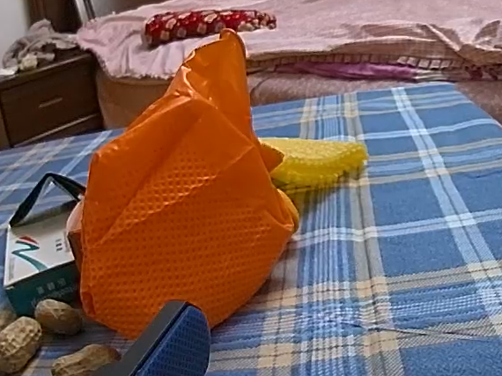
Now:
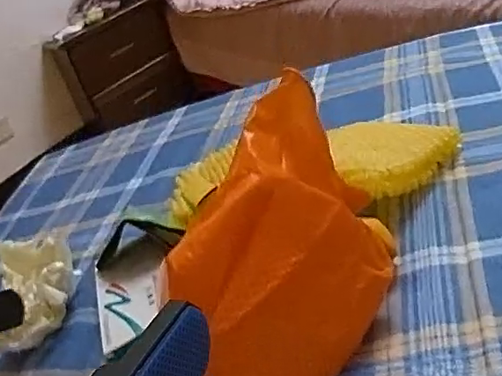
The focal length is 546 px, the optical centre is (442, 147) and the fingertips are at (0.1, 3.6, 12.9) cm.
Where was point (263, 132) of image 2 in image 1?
[197, 73]
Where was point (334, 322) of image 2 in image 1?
[232, 255]
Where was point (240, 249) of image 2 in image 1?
[158, 161]
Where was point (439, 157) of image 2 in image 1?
[345, 165]
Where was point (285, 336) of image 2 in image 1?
[185, 251]
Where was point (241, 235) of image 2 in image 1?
[162, 148]
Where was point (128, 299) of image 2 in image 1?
[36, 247]
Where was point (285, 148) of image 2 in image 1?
[213, 93]
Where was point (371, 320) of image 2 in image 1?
[267, 276]
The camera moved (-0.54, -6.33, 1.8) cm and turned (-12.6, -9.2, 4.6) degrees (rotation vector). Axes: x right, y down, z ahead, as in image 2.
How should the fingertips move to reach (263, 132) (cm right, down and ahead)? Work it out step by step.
Same point in image 1: (197, 73)
Lens distortion: significant, but it mostly cancels in the depth
Corrected for the turn = (197, 73) rotated by (12.6, 9.2, -4.6) degrees = (277, -30)
Parallax in y = -30 - 132 = -162 px
Pixels from centre = -30 - 147 = -177 px
Depth = (focal length * move down - pixels from centre * move ahead) / parallax = (546 * (-6.33) - (-177) * 1.8) / (-162) = (-3456.18 - (-318.6)) / (-162) = -3137.58 / (-162) = 19.4 cm
Right of the camera ~ -6.6 cm
Down from the camera ~ -0.6 cm
From the fingertips = (right, down, depth) - fingertips = (-6.6, -0.6, 19.4) - (0.1, 3.6, 12.9) = (-6.7, -4.2, 6.5) cm
If I closed now, would that point be between the fingertips? no
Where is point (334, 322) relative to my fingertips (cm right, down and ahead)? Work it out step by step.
Same point in image 1: (232, 255)
Lens distortion: significant, but it mostly cancels in the depth
Corrected for the turn = (232, 255) rotated by (12.6, 9.2, -4.6) degrees = (335, 143)
Parallax in y = 143 - 322 = -179 px
Pixels from centre = 143 - 147 = -4 px
Depth = (focal length * move down - pixels from centre * move ahead) / parallax = (546 * (-6.33) - (-4) * 1.8) / (-179) = (-3456.18 - (-7.2)) / (-179) = -3448.98 / (-179) = 19.3 cm
Right of the camera ~ -4.0 cm
Down from the camera ~ 6.5 cm
From the fingertips = (right, down, depth) - fingertips = (-4.0, 6.5, 19.3) - (0.1, 3.6, 12.9) = (-4.1, 2.9, 6.4) cm
If I closed now, would that point be between the fingertips? no
